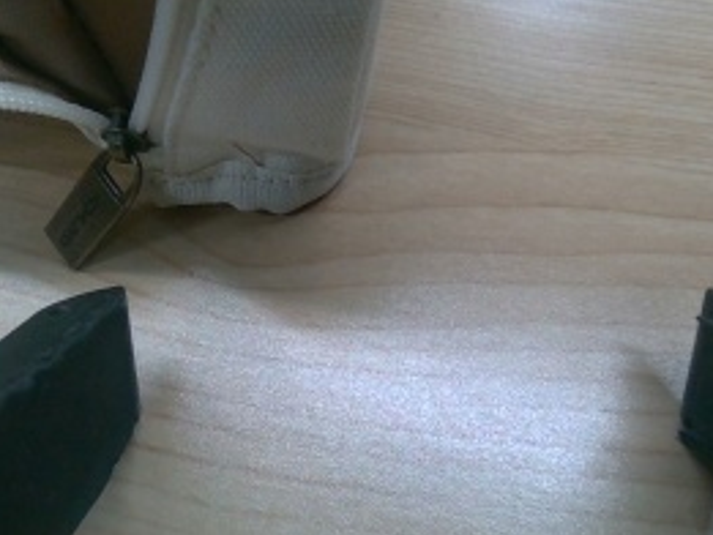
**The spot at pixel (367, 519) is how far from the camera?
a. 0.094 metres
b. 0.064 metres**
a

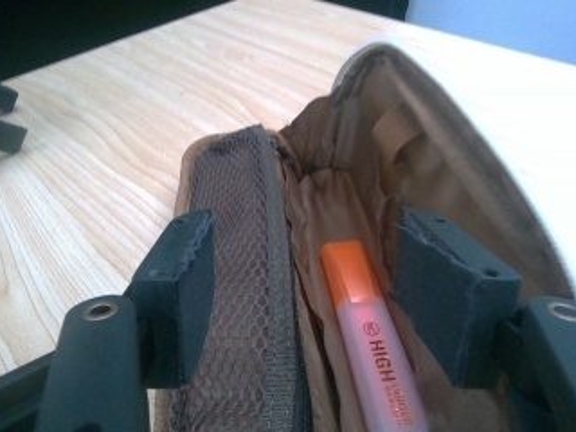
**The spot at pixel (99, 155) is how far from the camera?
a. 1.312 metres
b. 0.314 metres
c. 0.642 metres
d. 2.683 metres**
b

